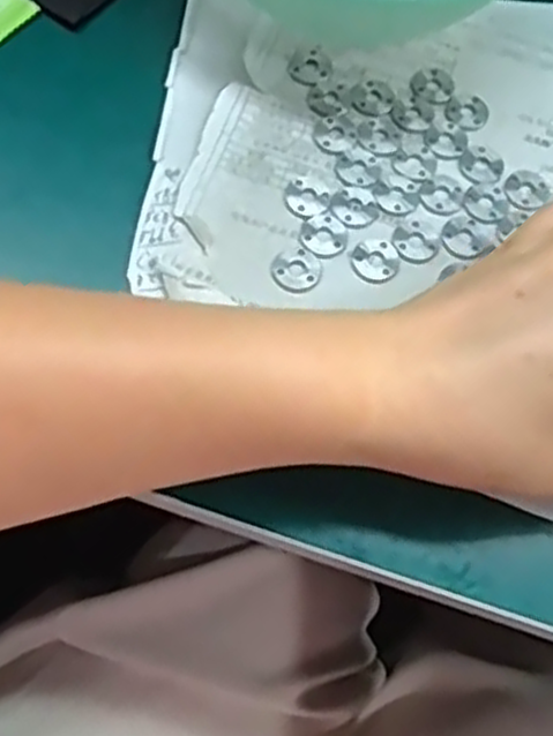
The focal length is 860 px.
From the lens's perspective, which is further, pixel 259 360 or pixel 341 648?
pixel 341 648

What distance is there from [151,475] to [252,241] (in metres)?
0.10

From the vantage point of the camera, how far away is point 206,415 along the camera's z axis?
229 millimetres

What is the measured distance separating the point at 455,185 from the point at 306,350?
122 millimetres

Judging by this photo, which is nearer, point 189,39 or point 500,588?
point 500,588

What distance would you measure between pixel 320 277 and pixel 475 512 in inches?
3.80

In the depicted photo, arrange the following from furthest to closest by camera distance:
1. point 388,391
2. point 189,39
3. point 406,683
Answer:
point 406,683 → point 189,39 → point 388,391

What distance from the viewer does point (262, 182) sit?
1.049ft

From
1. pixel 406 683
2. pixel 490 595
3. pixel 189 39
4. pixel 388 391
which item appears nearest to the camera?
pixel 388 391

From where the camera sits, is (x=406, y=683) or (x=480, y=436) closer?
(x=480, y=436)

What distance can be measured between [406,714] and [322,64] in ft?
1.19

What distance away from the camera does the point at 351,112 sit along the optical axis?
0.33 meters

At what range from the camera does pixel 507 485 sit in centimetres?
24.6

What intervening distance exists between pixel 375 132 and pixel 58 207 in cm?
12.4

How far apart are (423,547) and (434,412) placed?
6.9cm

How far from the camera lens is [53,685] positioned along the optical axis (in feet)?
1.49

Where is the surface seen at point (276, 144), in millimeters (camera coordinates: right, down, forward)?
(0, -87, 326)

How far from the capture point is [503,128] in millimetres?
331

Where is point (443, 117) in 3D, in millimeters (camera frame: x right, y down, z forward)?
(67, -101, 333)

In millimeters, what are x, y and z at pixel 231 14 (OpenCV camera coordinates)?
(-19, -145, 343)

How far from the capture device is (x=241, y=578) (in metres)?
0.45

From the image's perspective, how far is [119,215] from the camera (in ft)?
1.02

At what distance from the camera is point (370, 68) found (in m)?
0.34
